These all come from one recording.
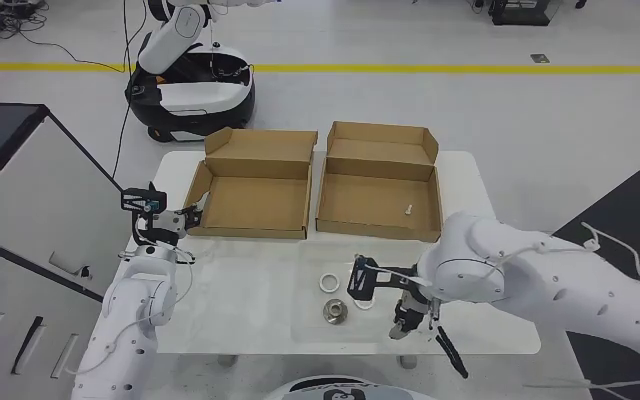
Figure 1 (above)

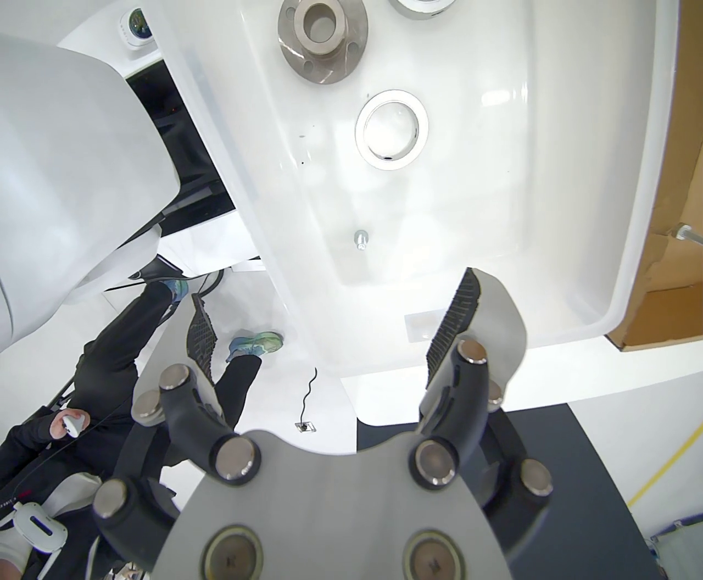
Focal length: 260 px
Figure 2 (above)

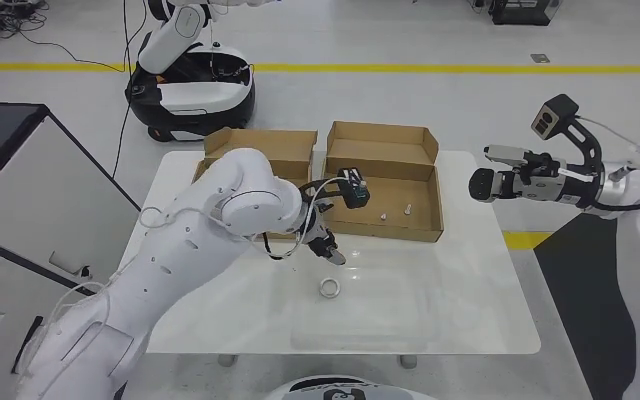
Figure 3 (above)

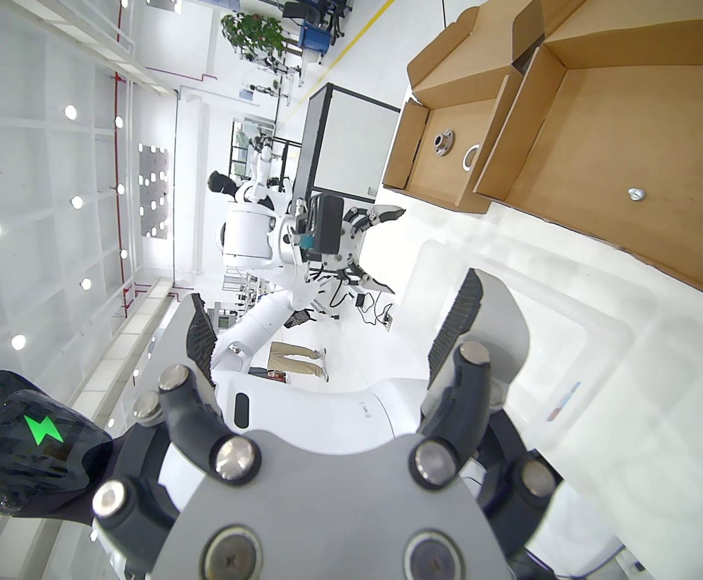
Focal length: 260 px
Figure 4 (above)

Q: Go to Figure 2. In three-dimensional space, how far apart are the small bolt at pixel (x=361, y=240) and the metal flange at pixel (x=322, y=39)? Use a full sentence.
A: In the real scene, the small bolt at pixel (x=361, y=240) and the metal flange at pixel (x=322, y=39) are separated by 14.0 centimeters, point to point.
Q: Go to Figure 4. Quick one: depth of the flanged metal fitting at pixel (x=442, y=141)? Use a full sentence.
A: Measured from the camera, the flanged metal fitting at pixel (x=442, y=141) is 57.3 centimeters away.
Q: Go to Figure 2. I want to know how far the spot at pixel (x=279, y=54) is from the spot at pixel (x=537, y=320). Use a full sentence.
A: The spot at pixel (x=279, y=54) and the spot at pixel (x=537, y=320) sit about 25.3 centimeters from each other.
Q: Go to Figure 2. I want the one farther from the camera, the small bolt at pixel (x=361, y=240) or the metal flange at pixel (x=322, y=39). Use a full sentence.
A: Looking at the small bolt at pixel (x=361, y=240) and the metal flange at pixel (x=322, y=39), the one further back is the small bolt.
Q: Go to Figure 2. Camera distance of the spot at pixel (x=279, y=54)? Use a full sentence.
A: Seen from the camera, the spot at pixel (x=279, y=54) lies at a depth of 16.7 centimeters.
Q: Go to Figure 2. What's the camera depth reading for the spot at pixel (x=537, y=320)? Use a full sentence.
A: The range from the camera to the spot at pixel (x=537, y=320) is 17.8 centimeters.
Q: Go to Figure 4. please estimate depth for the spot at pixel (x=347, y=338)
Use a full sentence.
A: The camera's distance to the spot at pixel (x=347, y=338) comes out to 307.4 centimeters.
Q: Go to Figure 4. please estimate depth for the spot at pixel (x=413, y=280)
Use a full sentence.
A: The photo places the spot at pixel (x=413, y=280) at a depth of 65.8 centimeters.
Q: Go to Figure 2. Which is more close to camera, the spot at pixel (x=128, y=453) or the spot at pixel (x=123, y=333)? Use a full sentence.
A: Of the two, the spot at pixel (x=128, y=453) and the spot at pixel (x=123, y=333), the one nearest the camera is the spot at pixel (x=128, y=453).
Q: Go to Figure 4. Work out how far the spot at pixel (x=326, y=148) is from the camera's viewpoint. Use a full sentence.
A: The camera's distance to the spot at pixel (x=326, y=148) comes out to 96.5 centimeters.
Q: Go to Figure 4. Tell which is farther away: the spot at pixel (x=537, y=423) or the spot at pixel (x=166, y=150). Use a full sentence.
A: Ranking the spot at pixel (x=537, y=423) and the spot at pixel (x=166, y=150) by depth, the farther comes out as the spot at pixel (x=166, y=150).
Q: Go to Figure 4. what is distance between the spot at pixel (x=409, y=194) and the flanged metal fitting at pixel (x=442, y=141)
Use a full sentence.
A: Going straight from the spot at pixel (x=409, y=194) to the flanged metal fitting at pixel (x=442, y=141) covers 13.2 centimeters.
